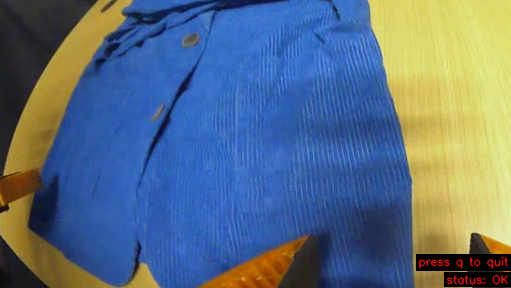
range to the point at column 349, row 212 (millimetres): 178
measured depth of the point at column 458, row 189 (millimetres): 159
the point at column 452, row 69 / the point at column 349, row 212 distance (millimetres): 154
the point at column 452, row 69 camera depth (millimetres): 200
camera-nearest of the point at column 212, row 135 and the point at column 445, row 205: point at column 445, row 205
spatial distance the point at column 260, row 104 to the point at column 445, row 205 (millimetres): 164
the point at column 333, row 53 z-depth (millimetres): 240
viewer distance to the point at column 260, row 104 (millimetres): 248
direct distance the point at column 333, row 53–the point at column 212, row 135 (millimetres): 126
